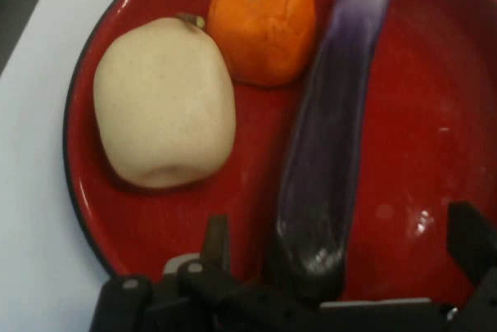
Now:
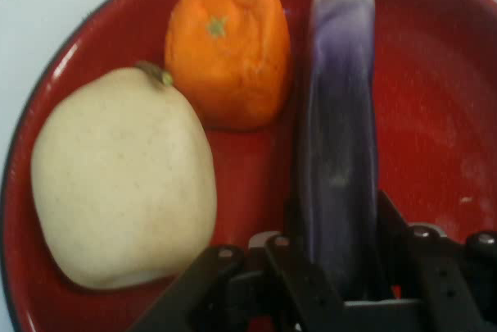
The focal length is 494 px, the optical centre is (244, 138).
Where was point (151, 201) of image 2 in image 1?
[184, 111]
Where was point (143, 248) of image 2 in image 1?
[177, 146]
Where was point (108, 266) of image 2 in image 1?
[150, 158]
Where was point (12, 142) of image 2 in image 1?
[77, 72]
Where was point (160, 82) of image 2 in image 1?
[196, 26]
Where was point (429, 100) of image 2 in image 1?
[418, 55]
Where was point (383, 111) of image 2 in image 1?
[379, 63]
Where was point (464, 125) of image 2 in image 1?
[447, 76]
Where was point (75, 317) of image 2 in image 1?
[121, 211]
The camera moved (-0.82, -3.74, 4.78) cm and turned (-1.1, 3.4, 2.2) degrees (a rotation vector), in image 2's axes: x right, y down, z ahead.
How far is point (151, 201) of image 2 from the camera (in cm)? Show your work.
Match in image 1: (184, 111)
Lens distortion: small
Corrected for the turn = (184, 111) rotated by (1.1, -3.4, -2.2) degrees = (153, 104)
Parallax in y = 104 - 201 = -97 px
Pixels from centre = 104 - 138 = -34 px
Depth = (focal length · move down - pixels from centre · move ahead) / parallax = (494 · (-3.74) - (-34) · 4.78) / (-97) = (-1847.56 - (-162.52)) / (-97) = -1685.04 / (-97) = 17.4 cm
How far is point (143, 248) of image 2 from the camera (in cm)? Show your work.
Match in image 1: (177, 146)
Lens distortion: small
Corrected for the turn = (177, 146) rotated by (1.1, -3.4, -2.2) degrees = (147, 140)
Parallax in y = 140 - 248 = -108 px
Pixels from centre = 140 - 138 = 2 px
Depth = (focal length · move down - pixels from centre · move ahead) / parallax = (494 · (-3.74) - 2 · 4.78) / (-108) = (-1847.56 - 9.56) / (-108) = -1857.12 / (-108) = 17.2 cm
